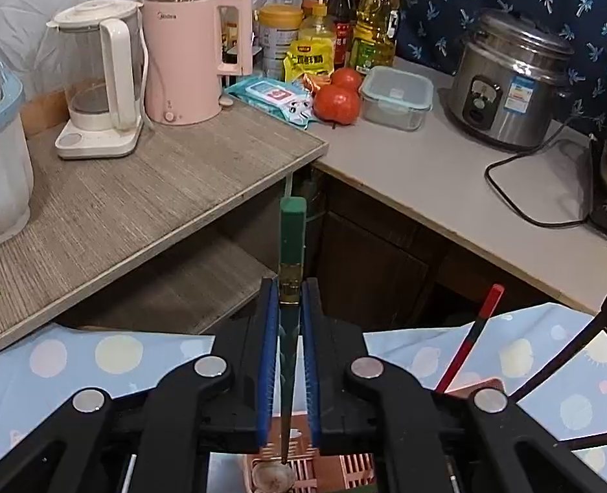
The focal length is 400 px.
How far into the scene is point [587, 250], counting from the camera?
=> 55.5 cm
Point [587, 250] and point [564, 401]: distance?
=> 30.6 cm
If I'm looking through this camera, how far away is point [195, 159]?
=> 58.2 cm
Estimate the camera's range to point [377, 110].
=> 74.6 cm
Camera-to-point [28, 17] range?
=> 45.9 cm
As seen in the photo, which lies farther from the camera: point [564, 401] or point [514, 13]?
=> Point [514, 13]
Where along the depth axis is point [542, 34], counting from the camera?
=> 58.8 cm
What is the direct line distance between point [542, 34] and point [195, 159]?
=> 68.7 cm
